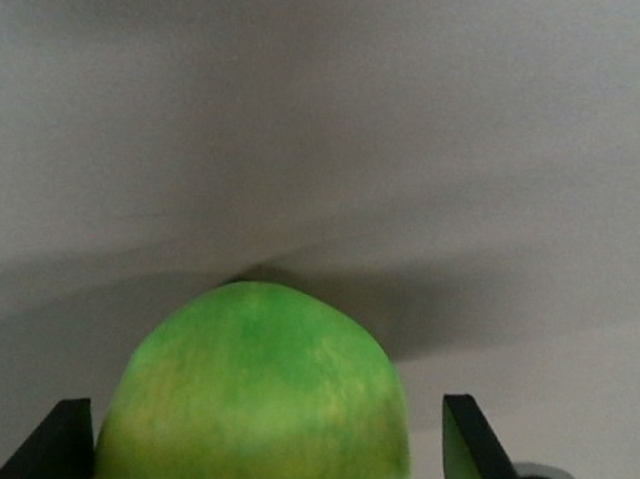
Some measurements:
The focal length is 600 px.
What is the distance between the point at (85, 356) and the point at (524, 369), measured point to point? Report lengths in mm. about 140 millimetres
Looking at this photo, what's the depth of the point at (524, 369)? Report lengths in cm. about 19.5 centimetres
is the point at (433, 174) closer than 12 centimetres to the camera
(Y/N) N
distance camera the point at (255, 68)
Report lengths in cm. about 14.4 centimetres
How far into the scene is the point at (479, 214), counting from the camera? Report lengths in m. about 0.166 metres
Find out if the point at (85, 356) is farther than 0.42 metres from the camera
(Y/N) N
